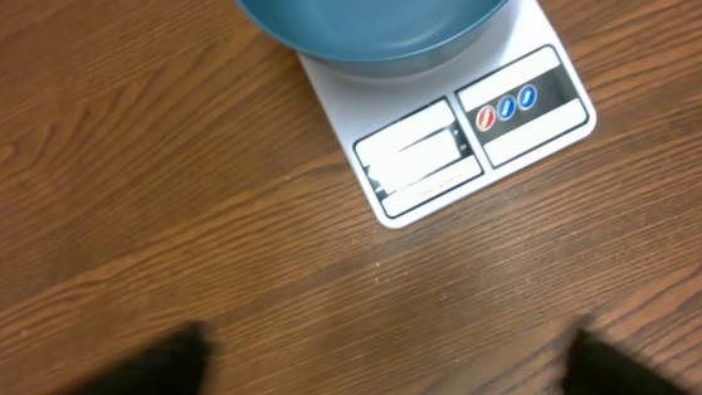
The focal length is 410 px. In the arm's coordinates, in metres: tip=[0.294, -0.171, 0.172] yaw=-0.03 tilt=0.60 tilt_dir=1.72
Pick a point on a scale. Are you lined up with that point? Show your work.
Scale: pixel (443, 128)
Going straight down, the gripper lands at: (423, 286)
Error right in the picture ≈ 0.013 m
Error up in the picture ≈ 0.099 m
Picture right, in the arm's axes = (cos(yaw), sin(yaw)) = (cos(-0.03), sin(-0.03)) = (1.000, -0.030)
Picture up, in the arm's axes = (-sin(yaw), cos(yaw)) = (0.030, 1.000)
Move = error right × picture right + error up × picture up = 0.013 × (1.000, -0.030) + 0.099 × (0.030, 1.000) = (0.016, 0.099) m
New position = tip + move = (0.294, -0.171) + (0.016, 0.099) = (0.310, -0.072) m
Length of the move = √(0.016² + 0.099²) = 0.100 m
Lined up (within 0.02 m)? 0.100 ≥ 0.02, so no
